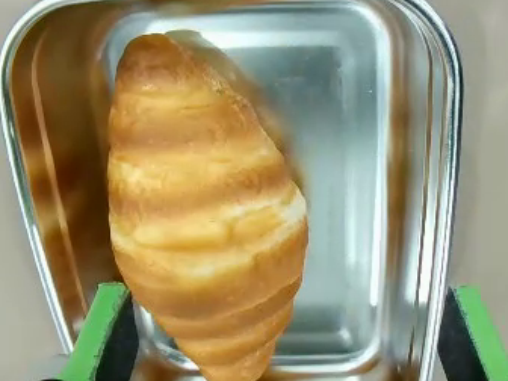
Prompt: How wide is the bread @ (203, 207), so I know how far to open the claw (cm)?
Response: ~6.7 centimeters

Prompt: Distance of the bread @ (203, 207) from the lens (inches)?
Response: ~6.6 inches

